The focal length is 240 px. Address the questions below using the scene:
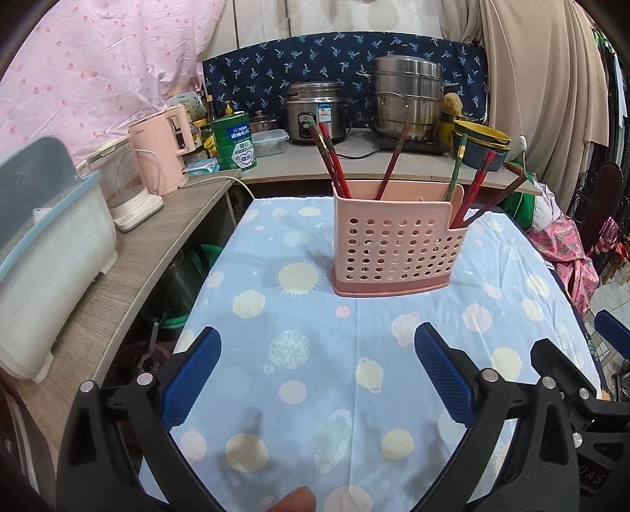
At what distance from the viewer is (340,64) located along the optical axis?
86.1 cm

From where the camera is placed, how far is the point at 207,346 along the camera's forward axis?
0.307ft

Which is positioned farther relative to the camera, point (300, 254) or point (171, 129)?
point (171, 129)

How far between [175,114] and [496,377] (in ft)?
2.514

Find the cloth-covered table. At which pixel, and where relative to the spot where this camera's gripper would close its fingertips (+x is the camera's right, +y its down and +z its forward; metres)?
(354,394), offset (0.043, 0.116, 0.100)

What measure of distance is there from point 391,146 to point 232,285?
73.0cm

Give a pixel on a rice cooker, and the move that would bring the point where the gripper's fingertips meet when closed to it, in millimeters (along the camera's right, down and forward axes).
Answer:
(313, 112), offset (-8, -569, 665)

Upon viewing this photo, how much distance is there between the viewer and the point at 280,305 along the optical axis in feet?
1.075

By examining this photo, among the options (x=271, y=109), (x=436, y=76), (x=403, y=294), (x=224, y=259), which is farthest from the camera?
(x=271, y=109)

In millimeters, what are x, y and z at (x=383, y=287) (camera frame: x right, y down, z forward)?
(94, 44, 326)

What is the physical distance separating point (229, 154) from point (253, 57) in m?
0.676

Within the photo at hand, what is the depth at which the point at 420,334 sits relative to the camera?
0.104 metres

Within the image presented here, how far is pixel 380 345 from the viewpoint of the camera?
0.898 feet

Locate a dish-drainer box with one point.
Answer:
(43, 252)

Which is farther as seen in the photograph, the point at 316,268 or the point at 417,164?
the point at 417,164

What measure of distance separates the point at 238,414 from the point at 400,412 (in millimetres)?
174

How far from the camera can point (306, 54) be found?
841mm

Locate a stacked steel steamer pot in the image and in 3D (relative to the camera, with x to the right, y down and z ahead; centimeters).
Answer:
(408, 99), at (31.3, -53.0, 65.2)

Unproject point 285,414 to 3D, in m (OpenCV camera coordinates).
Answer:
(-0.032, 0.168, 0.216)

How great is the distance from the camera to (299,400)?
229mm

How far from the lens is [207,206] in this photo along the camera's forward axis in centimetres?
50.5

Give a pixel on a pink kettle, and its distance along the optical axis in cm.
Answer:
(162, 154), 53.3 cm
